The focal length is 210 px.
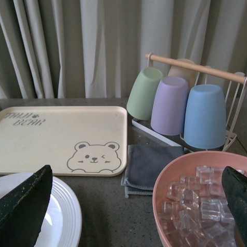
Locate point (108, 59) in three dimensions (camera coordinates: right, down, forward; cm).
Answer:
(-4.4, -19.2, 61.6)

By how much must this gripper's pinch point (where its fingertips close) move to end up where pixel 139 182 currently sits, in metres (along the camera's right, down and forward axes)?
(0.022, 0.083, 0.273)

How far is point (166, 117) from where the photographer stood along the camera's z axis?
402 millimetres

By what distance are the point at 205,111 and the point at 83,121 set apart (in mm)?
333

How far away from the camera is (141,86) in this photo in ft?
1.421

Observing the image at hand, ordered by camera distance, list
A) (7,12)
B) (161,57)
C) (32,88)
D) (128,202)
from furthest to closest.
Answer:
(32,88) > (7,12) > (161,57) > (128,202)

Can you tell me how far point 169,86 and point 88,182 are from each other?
23.4cm

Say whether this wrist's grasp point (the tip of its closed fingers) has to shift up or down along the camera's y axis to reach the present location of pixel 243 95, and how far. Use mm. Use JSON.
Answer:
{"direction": "up", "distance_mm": 75}

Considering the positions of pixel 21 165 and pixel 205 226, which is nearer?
pixel 205 226

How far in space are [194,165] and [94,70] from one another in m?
0.435

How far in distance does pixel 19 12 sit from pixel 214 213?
2.040ft

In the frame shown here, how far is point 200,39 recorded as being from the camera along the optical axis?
1.836ft

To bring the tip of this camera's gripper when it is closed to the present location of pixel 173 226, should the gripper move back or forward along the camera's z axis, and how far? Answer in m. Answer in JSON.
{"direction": "forward", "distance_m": 0.157}

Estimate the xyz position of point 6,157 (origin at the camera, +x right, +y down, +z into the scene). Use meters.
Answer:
(-0.259, 0.076, 0.446)

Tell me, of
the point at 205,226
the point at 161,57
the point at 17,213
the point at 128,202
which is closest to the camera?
the point at 17,213

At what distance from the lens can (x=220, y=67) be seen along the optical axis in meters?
0.611

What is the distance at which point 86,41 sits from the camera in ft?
1.884

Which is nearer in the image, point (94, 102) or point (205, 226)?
point (205, 226)

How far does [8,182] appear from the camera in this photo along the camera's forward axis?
13.69 inches

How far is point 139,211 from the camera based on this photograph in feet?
1.092

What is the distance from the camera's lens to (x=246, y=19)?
558 millimetres

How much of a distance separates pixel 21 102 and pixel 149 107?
1.505ft

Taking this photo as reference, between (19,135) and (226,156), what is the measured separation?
471mm

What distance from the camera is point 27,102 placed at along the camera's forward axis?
0.681 metres

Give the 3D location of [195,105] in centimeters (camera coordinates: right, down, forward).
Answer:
(12.5, -3.2, 35.9)

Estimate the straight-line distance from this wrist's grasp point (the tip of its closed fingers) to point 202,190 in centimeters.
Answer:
24.4

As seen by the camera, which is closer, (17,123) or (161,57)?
(161,57)
